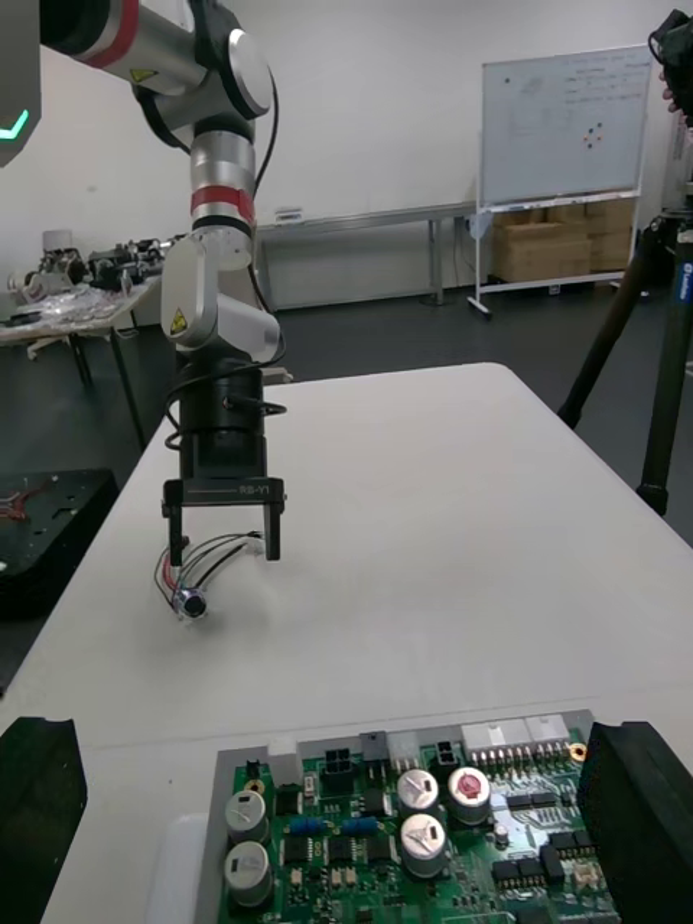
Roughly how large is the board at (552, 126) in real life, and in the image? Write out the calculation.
True size ≈ 107.8 cm
Edge pixels: (482, 134), (645, 117)
Size in the image = √((645 − 482)² + (134 − 117)²) = 164 px
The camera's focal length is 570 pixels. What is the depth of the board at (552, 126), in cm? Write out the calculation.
Depth = focal length × true size ÷ size in the image = 570 × 107.8 ÷ 164 = 374.7 cm
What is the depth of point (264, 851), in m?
0.23
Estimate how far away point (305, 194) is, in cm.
454.7
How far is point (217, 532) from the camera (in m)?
0.75
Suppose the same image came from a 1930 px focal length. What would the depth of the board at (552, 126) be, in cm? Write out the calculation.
Depth = focal length × true size ÷ size in the image = 1930 × 107.8 ÷ 164 = 1268.6 cm
